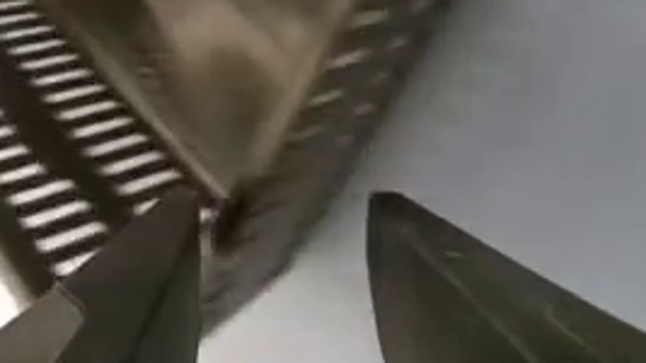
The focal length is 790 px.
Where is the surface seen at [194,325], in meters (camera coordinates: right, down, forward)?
(-0.016, 0.017, 0.096)

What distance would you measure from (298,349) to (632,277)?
0.074 metres

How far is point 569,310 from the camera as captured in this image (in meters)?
0.075

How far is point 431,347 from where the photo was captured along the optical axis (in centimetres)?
8.8

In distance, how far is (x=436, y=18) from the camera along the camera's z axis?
5.63 inches

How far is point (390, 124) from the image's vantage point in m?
0.155

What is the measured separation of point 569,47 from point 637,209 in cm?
2.7

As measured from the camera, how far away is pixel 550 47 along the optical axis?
0.134 metres

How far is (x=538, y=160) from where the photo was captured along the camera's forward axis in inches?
5.45

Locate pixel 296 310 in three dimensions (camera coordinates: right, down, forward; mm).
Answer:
(-7, 28, 177)

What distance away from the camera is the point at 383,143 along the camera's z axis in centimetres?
15.6

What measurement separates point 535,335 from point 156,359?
34 millimetres

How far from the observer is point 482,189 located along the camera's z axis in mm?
146

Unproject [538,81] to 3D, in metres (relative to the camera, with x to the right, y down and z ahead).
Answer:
(0.035, -0.017, 0.136)

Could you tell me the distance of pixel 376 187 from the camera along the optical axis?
0.159 meters
